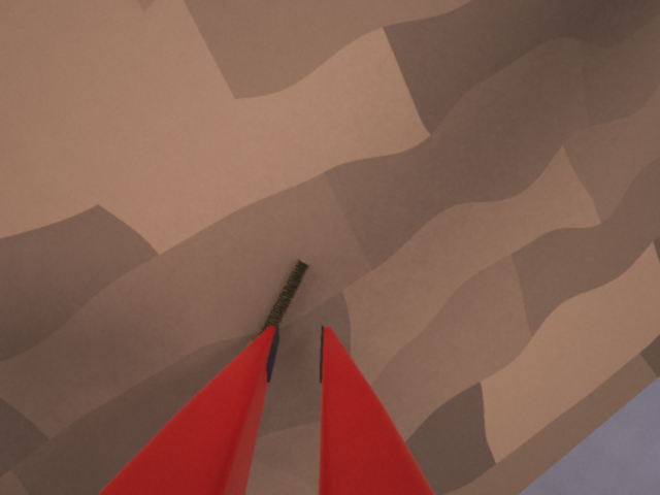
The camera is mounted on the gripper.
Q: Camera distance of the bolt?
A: 152 mm
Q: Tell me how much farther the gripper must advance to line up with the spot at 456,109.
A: 46 mm
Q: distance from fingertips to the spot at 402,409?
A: 68 mm
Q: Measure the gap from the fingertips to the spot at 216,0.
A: 121 mm
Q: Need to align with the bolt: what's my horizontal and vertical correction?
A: Left: 6 mm; up: 13 mm
